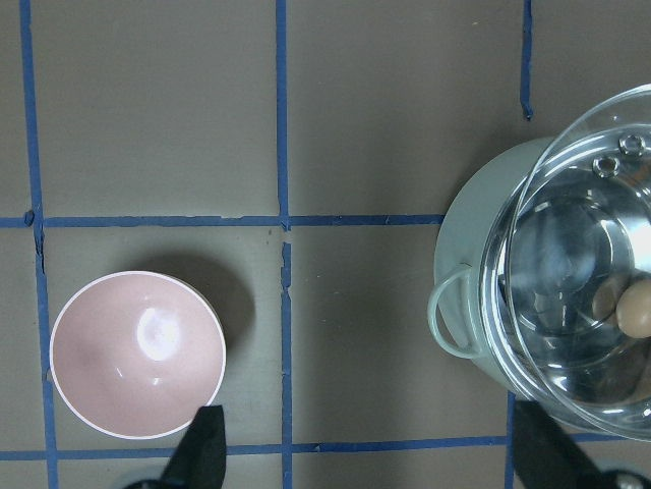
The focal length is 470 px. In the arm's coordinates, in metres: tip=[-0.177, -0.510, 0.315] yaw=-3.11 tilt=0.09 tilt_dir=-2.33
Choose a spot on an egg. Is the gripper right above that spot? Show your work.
Egg: at (634, 306)
Going straight down, the gripper lands at: (323, 287)
Gap right in the picture ≈ 0.284 m
Gap up in the picture ≈ -0.019 m
Picture right, in the arm's axes = (cos(yaw), sin(yaw)) = (cos(-3.11), sin(-3.11)) = (-1.000, -0.032)
Picture up, in the arm's axes = (-sin(yaw), cos(yaw)) = (0.032, -1.000)
Move = gap right * picture right + gap up * picture up = 0.284 * (-1.000, -0.032) + (-0.019) * (0.032, -1.000) = (-0.285, 0.010) m
Target = tip + move = (-0.177, -0.510) + (-0.285, 0.010) = (-0.462, -0.500) m
Length of the move = sqrt((-0.285)^2 + 0.010^2) = 0.285 m
Lined up (within 0.02 m)? 0.285 >= 0.02, so no
